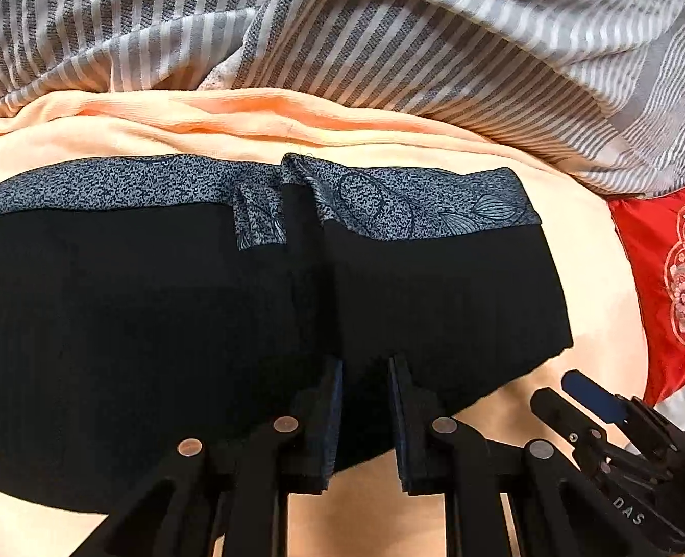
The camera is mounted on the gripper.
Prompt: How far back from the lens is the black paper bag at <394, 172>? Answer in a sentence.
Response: I can't answer that: there isn't a black paper bag in the photo.

Prompt: At which pixel can you see a peach sheet, and how far away, in centimetres?
Response: <589, 251>, 34.1 cm

Prompt: From this vantage point, how far off is the grey-and-white striped blanket at <415, 37>? Answer in a sentence.
Response: The picture puts the grey-and-white striped blanket at <415, 37> at a depth of 17.8 cm.

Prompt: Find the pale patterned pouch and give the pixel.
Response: I can't tell, because I don't see any pale patterned pouch.

Prompt: the spot at <410, 44> vs the spot at <308, 458>, which is further away
Answer in a sentence.
Response: Of the spot at <410, 44> and the spot at <308, 458>, the one sitting further away is the spot at <410, 44>.

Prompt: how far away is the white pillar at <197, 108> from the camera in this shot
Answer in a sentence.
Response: I'd need a view that shows the white pillar, and this one doesn't.

